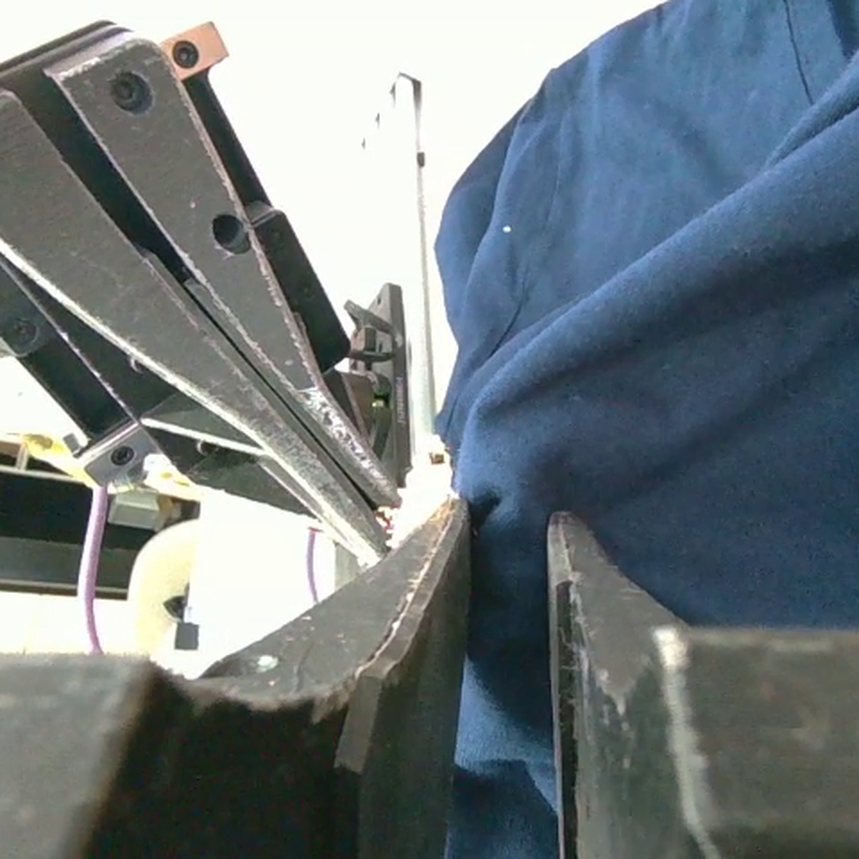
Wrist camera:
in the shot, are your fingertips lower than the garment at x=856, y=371 Yes.
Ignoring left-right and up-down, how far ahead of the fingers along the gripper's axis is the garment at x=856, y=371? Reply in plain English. The approach-axis offset between the TCP and the garment at x=856, y=371 is 38 mm.
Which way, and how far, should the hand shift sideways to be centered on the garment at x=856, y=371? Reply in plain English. The lateral offset of the garment at x=856, y=371 from the gripper fingertips is 77 mm right.
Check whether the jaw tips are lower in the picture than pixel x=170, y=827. No.
